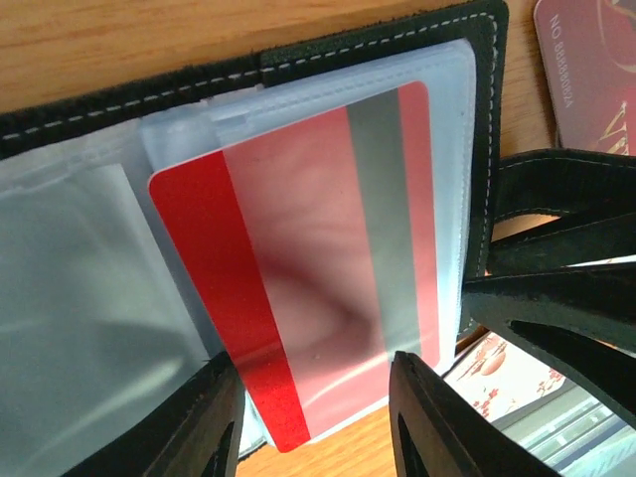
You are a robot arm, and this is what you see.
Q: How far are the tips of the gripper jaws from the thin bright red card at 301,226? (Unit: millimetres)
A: approximately 40 mm
